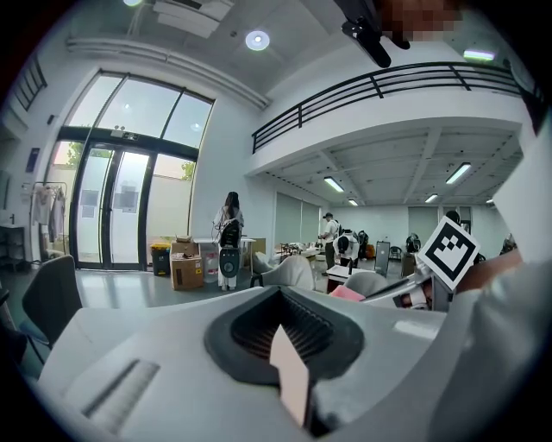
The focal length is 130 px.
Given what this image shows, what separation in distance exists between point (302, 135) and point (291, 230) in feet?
10.319

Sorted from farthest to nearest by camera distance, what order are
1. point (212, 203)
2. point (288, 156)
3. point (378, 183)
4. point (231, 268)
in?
point (378, 183)
point (212, 203)
point (288, 156)
point (231, 268)

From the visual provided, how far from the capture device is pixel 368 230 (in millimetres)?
4955

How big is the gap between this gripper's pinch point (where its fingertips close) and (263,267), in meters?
2.755

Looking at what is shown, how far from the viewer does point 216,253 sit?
215.1cm

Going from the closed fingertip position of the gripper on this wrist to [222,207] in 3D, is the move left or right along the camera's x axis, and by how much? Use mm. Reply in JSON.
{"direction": "left", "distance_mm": 800}

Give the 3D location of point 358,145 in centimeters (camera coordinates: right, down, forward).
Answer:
(143.5, -138.6, 191.1)

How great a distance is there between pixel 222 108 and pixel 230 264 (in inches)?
144.01

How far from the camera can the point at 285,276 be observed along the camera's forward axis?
1.085 meters

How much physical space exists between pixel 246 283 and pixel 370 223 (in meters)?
5.434

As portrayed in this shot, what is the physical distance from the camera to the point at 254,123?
10.346ft

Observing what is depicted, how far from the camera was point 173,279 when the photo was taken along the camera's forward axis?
149.4cm

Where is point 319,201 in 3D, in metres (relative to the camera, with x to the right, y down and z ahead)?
(1.852, -0.953, 5.604)

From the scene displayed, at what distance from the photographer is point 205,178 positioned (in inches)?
96.87

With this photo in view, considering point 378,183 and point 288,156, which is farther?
point 378,183

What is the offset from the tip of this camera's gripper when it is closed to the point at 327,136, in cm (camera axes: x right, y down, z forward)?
(70.9, -130.6, 151.7)

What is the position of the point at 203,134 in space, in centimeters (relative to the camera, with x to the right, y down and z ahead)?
(-167.8, -202.1, 239.7)

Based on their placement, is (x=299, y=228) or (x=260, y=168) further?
(x=299, y=228)

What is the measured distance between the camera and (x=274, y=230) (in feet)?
12.516

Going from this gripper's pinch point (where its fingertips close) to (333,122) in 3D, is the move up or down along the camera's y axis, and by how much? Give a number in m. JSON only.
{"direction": "up", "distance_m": 1.537}

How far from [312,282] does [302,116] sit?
9.143ft

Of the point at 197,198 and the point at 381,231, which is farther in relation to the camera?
the point at 381,231

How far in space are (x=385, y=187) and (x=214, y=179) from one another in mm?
4889

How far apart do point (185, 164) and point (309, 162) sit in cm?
271.6

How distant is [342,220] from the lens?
5726 millimetres

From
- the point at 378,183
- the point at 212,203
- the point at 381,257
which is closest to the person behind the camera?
the point at 212,203

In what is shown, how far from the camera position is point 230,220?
169.2cm
